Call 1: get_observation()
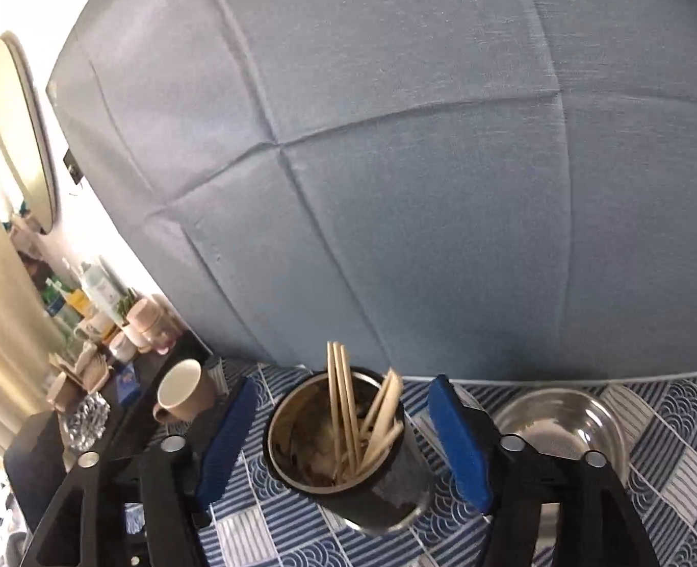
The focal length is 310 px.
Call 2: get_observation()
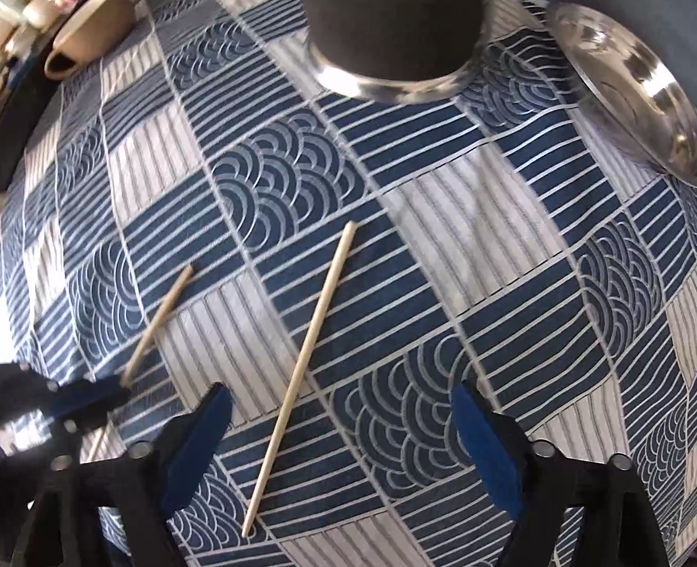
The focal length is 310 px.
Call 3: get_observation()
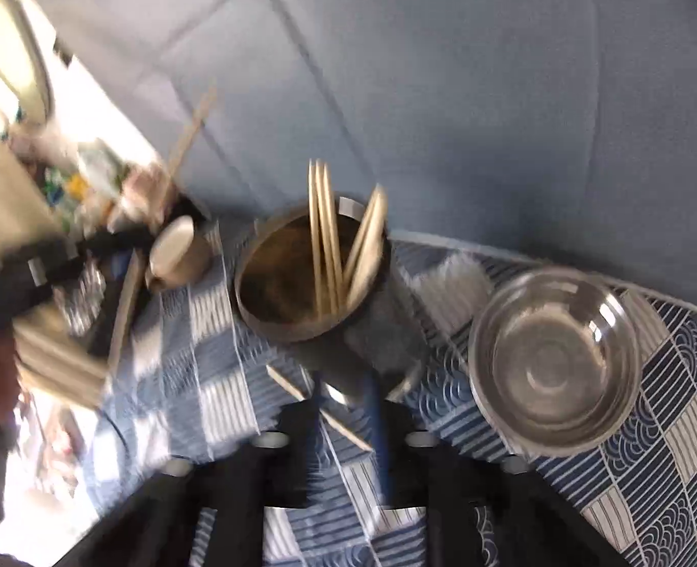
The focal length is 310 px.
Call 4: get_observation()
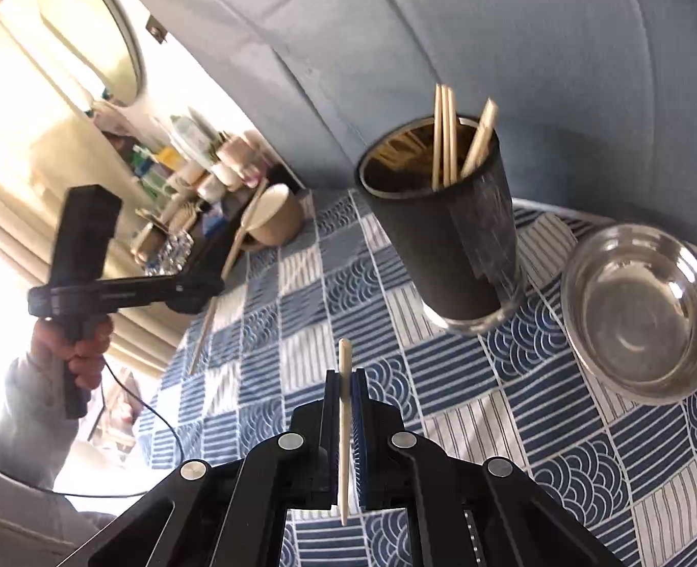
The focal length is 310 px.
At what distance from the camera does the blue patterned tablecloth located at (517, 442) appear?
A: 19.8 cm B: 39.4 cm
A
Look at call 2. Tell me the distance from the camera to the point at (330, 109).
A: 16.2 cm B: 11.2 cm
A
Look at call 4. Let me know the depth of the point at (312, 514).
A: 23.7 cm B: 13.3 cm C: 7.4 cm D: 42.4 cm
A
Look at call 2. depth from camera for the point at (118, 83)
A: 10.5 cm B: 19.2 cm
B
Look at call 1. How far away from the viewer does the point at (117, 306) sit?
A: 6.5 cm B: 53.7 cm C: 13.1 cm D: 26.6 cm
B
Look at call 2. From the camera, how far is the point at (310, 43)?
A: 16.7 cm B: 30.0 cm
A
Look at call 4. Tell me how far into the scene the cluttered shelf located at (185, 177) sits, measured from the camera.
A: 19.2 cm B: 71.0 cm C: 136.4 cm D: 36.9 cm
B
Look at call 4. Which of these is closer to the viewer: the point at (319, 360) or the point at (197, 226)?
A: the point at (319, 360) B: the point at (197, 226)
A
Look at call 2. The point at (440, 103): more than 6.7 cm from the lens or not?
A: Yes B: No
A
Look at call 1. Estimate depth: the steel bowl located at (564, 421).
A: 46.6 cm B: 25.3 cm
B
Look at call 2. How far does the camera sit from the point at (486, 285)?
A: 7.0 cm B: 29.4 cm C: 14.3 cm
C
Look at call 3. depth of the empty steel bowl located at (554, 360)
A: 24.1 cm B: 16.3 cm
A
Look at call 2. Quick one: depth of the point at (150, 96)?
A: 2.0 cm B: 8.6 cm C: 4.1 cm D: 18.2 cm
D
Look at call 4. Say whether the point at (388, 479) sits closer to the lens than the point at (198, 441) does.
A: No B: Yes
B
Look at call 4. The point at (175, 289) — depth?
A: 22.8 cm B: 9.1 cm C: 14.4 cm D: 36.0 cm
A
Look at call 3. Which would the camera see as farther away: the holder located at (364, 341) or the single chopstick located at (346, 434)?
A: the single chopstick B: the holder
A
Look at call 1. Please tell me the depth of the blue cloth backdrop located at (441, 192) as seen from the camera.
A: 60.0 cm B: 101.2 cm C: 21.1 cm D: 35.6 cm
C
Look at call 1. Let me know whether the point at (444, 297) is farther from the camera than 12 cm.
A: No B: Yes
B
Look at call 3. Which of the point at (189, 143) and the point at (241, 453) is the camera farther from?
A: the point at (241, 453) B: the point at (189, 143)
B
